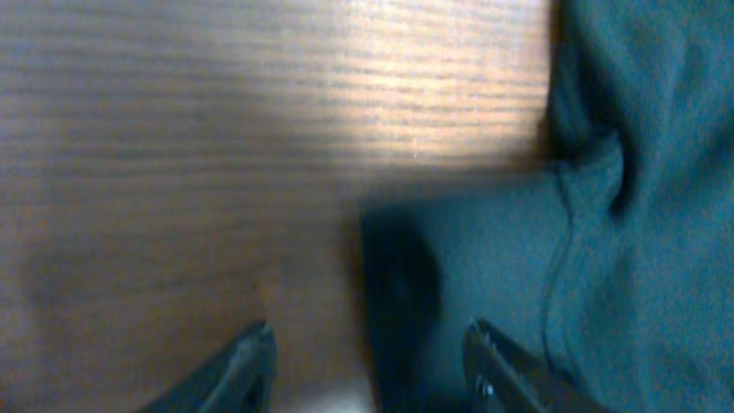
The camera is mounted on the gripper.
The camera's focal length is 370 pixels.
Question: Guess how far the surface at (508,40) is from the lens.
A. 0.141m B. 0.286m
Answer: A. 0.141m

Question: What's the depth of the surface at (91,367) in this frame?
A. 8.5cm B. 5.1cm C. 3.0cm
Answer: A. 8.5cm

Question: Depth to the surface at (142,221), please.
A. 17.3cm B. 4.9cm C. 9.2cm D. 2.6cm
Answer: C. 9.2cm

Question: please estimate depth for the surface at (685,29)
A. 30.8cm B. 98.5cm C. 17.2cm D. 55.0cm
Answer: C. 17.2cm

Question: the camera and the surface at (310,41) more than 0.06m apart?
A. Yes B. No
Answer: A. Yes

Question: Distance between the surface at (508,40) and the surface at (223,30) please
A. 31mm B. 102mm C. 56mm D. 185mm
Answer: B. 102mm

